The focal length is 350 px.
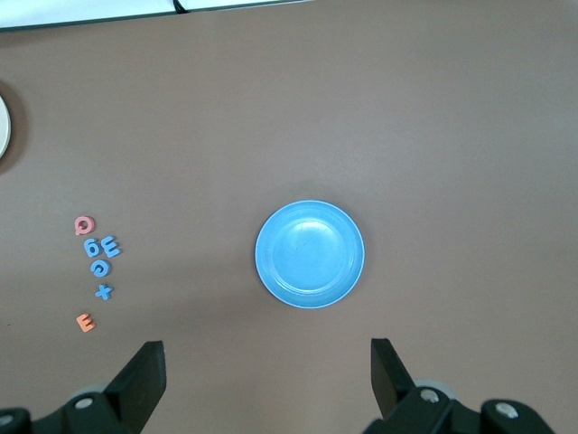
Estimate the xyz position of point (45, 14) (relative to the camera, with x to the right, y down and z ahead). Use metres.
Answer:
(-0.436, -0.363, 0.616)

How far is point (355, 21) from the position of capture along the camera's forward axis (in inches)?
25.01

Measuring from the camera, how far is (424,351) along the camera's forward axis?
66.3cm

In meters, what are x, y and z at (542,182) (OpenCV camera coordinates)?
(0.470, -0.068, 0.648)

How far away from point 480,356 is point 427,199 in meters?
0.320

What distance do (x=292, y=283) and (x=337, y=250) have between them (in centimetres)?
10.4

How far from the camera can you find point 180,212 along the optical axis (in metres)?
0.652

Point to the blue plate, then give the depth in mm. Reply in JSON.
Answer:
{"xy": [309, 253], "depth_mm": 652}

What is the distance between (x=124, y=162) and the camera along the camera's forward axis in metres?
0.647

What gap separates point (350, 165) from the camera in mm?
648

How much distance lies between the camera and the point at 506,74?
0.639 meters

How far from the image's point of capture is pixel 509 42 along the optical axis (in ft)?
2.089

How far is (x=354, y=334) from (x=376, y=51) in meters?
0.530

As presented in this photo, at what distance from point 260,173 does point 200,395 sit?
44.0 cm

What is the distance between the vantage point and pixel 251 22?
2.086 feet
